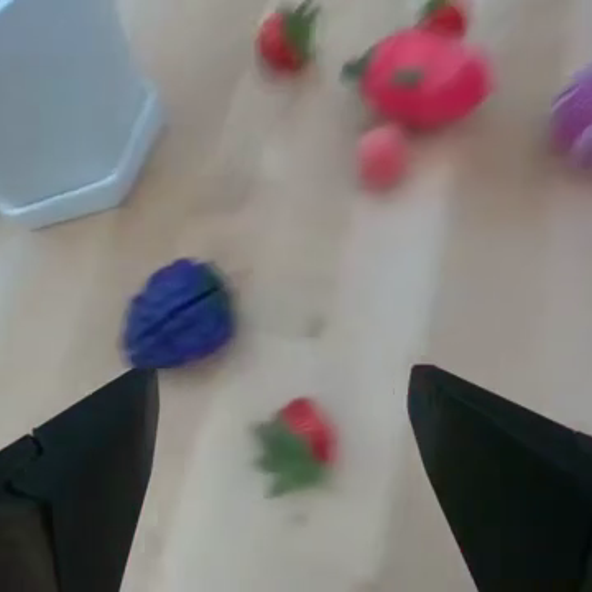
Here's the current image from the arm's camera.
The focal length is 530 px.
Looking through the gripper camera, what's the vertical distance between the gripper's aim line and the small red strawberry at (295,443) in m? Just the number. Count down as positive. -> +0.076
Whether the small red strawberry at (295,443) is to the gripper's right. Reply YES or NO. -> YES
what's the forward distance to the small red strawberry at (295,443) from the fingertips along the gripper's axis
I need it in m. Just the number. -> 0.091
